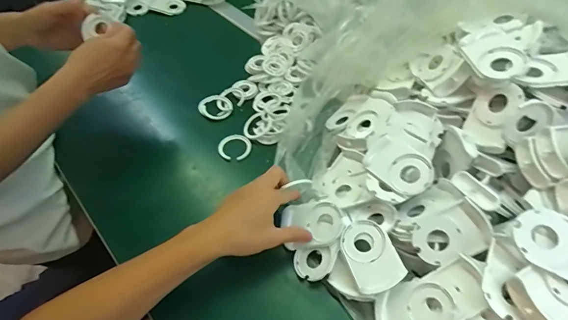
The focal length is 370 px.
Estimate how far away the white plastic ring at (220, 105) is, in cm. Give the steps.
Endpoints: (197, 107), (233, 107)
Actual size ≈ 6.3 cm
Size in the image = 233 - 197 = 36 px
Depth = focal length * actual size / size in the image = 370 * 6.3 / 36 = 64.8 cm
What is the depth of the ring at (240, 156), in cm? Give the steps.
Endpoints: (217, 148), (252, 148)
Actual size ≈ 5.6 cm
Size in the image = 252 - 217 = 35 px
Depth = focal length * actual size / size in the image = 370 * 5.6 / 35 = 59.2 cm
